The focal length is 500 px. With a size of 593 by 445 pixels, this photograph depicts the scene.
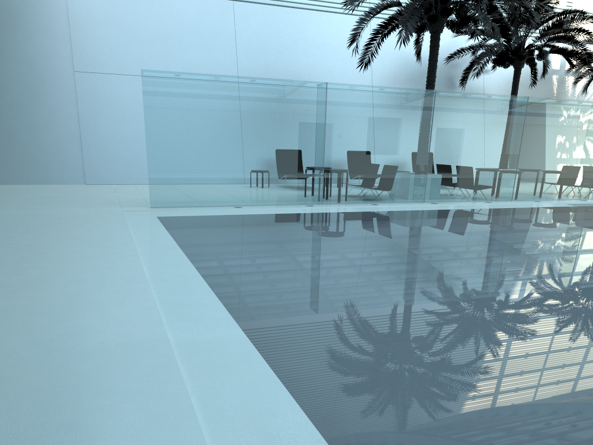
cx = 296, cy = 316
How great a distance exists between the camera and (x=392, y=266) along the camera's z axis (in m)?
6.26

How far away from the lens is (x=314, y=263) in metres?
6.31

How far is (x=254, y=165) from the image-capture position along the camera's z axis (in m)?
11.1

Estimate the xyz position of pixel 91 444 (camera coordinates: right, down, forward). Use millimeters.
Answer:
(-981, 609, 2412)

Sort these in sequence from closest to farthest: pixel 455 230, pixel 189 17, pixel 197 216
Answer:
pixel 455 230, pixel 197 216, pixel 189 17

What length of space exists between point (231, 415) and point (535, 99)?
13746mm

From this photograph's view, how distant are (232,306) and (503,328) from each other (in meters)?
2.36

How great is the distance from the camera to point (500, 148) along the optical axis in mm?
13224

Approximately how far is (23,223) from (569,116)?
44.7ft

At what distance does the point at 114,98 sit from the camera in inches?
609

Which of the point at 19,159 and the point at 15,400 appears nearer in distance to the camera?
the point at 15,400

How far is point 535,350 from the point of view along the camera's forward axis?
379 cm

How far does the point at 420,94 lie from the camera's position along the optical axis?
12.0 m

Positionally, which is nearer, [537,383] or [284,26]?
[537,383]

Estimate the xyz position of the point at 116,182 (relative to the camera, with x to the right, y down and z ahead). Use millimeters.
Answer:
(-5615, -4177, 15715)

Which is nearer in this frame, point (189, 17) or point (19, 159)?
point (19, 159)

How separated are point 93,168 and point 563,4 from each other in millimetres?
20062

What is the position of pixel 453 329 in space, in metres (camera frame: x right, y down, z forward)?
(1.30, 0.11, 4.18)

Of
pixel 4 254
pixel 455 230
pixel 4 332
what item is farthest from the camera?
pixel 455 230

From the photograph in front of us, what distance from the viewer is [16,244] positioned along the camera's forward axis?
267 inches

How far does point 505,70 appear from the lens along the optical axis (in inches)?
800

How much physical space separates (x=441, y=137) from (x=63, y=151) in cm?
1090

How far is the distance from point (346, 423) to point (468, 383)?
0.98 m
